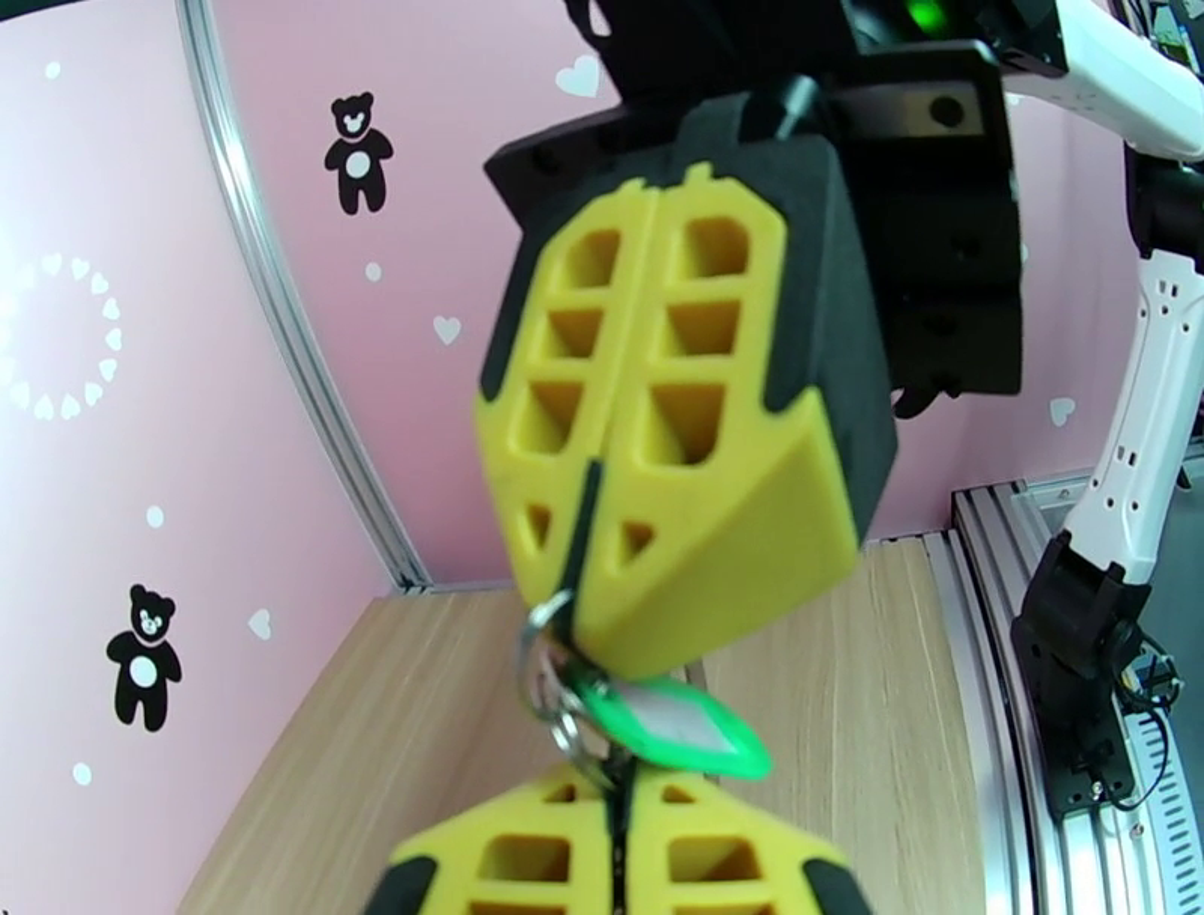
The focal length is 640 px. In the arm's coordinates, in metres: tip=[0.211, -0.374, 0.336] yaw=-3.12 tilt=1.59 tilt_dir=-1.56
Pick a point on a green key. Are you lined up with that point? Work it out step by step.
Green key: pixel (674, 726)
Going straight down, the gripper lands at: (634, 781)
Error right in the picture ≈ 0.010 m
Error up in the picture ≈ -0.001 m
Picture right, in the arm's axes = (cos(yaw), sin(yaw)) = (cos(-3.12), sin(-3.12)) = (-1.000, -0.022)
Picture up, in the arm's axes = (-sin(yaw), cos(yaw)) = (0.022, -1.000)
Move = error right * picture right + error up * picture up = 0.010 * (-1.000, -0.022) + (-0.001) * (0.022, -1.000) = (-0.010, 0.001) m
Target = tip + move = (0.211, -0.374) + (-0.010, 0.001) = (0.201, -0.373) m
Length of the move = sqrt((-0.010)^2 + 0.001^2) = 0.010 m
Lined up (within 0.02 m)? 0.010 < 0.02, so yes
